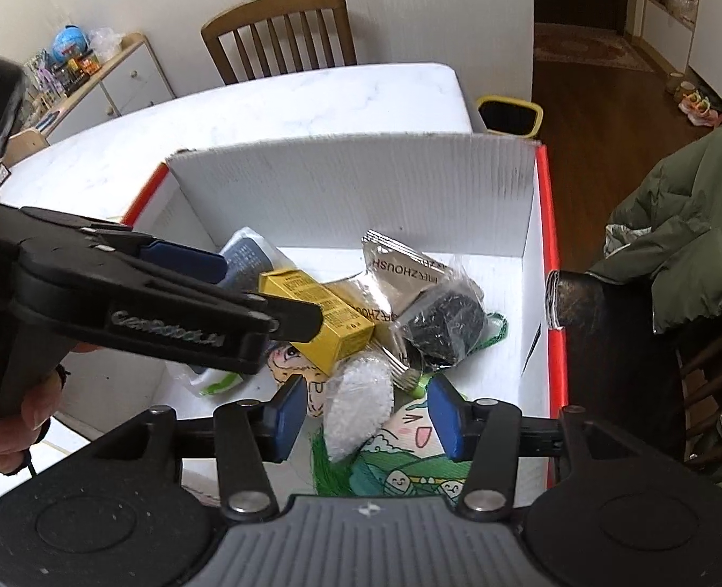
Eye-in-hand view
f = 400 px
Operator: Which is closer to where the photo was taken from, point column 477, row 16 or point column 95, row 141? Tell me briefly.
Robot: Looks like point column 95, row 141.
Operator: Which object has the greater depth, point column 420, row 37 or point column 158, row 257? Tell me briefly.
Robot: Farther: point column 420, row 37
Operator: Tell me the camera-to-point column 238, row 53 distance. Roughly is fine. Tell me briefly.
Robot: 1.06 m, roughly.
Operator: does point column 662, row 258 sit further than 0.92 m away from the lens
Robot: Nope
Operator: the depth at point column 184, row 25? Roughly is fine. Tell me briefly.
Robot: Roughly 1.04 m.
